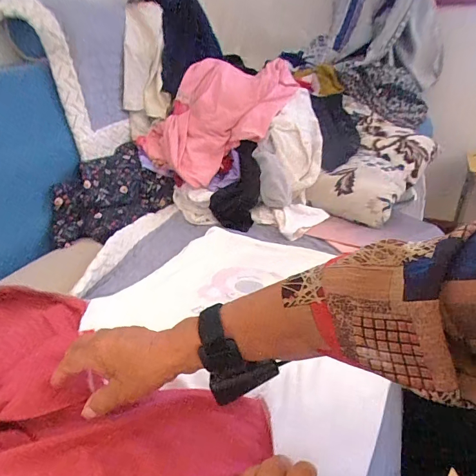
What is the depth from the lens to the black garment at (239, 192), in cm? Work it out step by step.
Edges: (248, 140), (226, 228)
Real size across the view ≈ 20.8 cm
Size in the image = √((248 − 226)² + (228 − 140)²) = 91 px
Focal length ≈ 370 px
Distance from the camera = focal length × real size / size in the image = 370 × 20.8 / 91 = 84.6 cm
